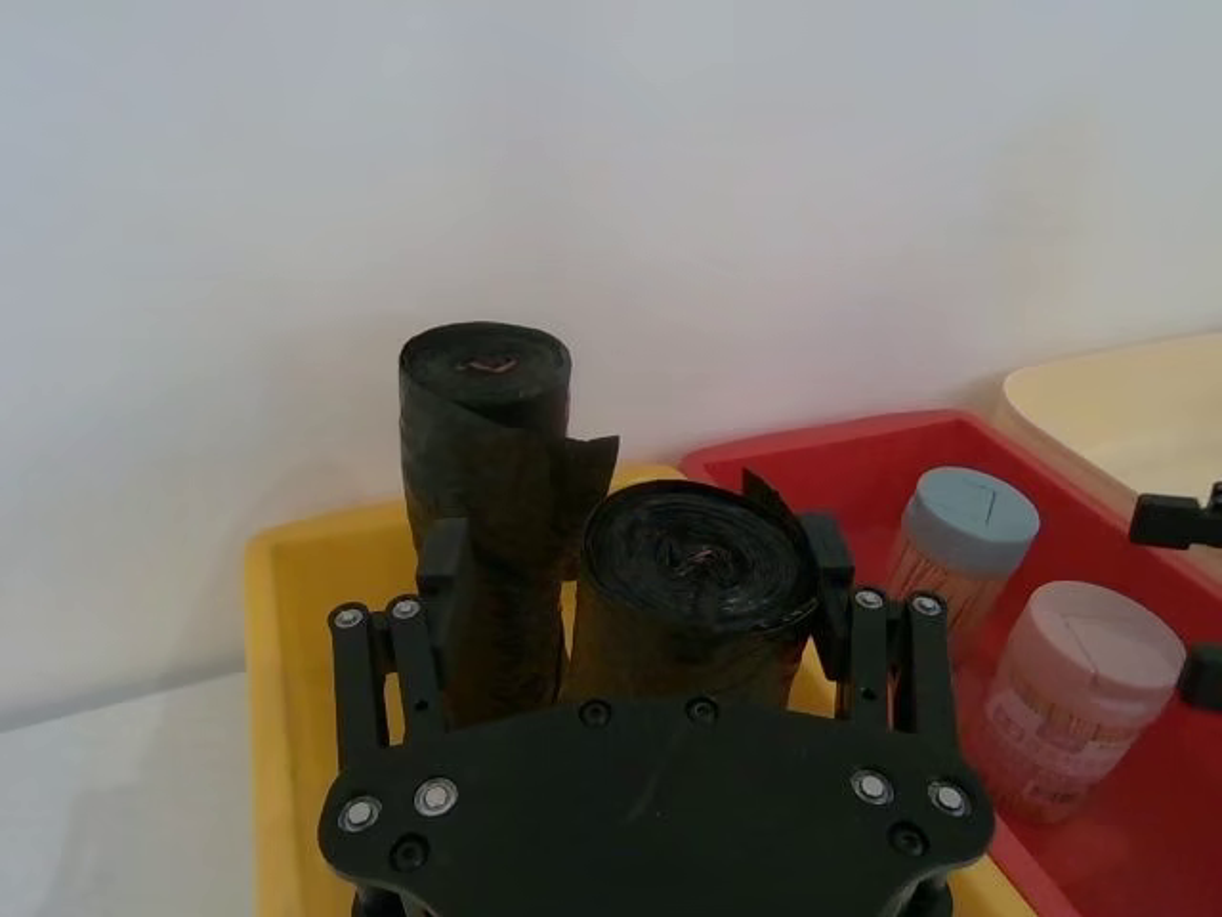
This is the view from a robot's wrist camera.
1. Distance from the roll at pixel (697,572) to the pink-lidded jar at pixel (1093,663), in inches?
7.2 in.
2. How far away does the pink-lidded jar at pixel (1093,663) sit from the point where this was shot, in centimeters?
25.6 cm.
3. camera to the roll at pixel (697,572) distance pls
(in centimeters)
15.7 cm.
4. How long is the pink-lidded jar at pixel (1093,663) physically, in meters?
0.095 m.
